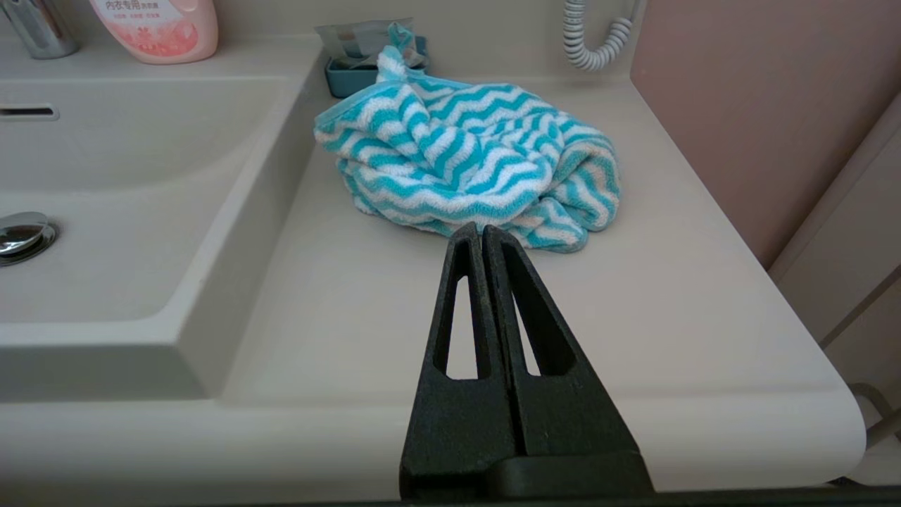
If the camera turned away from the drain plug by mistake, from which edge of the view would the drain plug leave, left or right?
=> Left
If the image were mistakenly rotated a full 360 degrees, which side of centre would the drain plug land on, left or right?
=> Left
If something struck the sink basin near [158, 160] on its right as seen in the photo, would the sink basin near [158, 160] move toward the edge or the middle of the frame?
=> The edge
